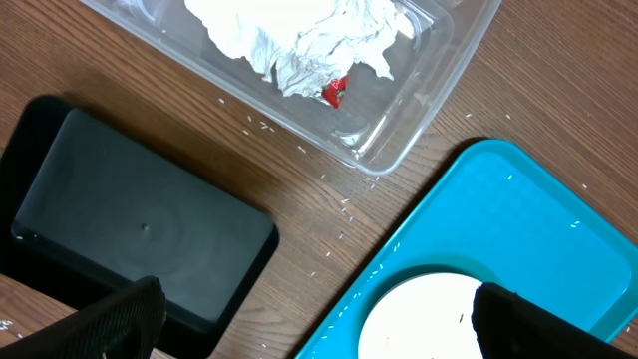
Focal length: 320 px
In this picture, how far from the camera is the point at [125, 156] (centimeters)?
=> 34.6 cm
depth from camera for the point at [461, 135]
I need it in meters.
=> 0.364 m
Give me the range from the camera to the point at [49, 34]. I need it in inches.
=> 12.9 in
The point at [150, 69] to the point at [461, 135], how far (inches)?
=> 13.6 in
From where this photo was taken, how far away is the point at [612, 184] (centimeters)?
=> 38.2 cm
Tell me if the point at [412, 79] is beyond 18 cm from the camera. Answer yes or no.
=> yes
